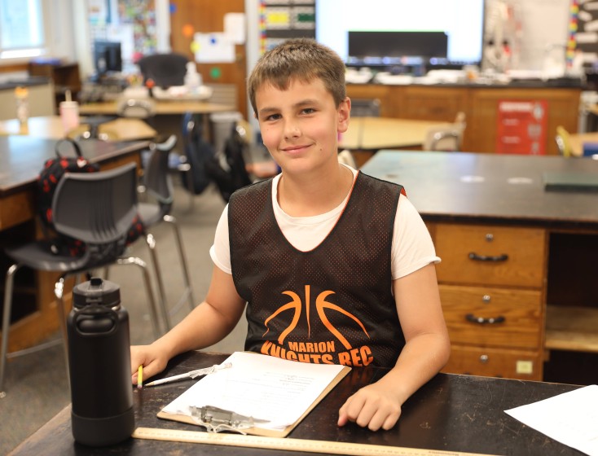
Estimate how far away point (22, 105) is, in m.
5.05
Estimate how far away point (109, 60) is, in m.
8.02
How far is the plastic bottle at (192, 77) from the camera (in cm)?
744.5
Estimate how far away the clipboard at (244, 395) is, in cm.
116.9
